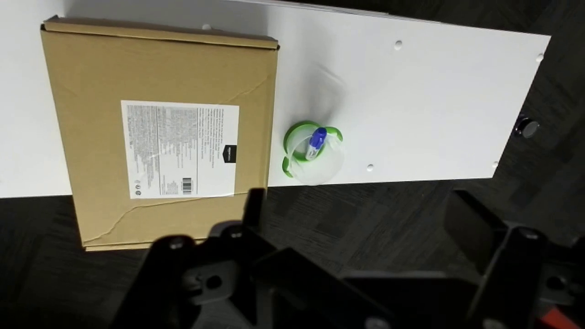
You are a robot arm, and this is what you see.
Where in the image do you see the cup, and how far from the camera (in centimetres)?
=> [329, 167], 61.9 cm
Tell me how far into the scene the white table at [434, 100] sits, measured from the camera. (Unit: centimetres)
=> It's about 61.0 cm away.
Find a marker. Give the pixel, then the depth in centimetres.
=> [316, 144], 49.0 cm
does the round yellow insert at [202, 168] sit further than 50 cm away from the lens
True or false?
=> I'd need a view that shows the round yellow insert, and this one doesn't.
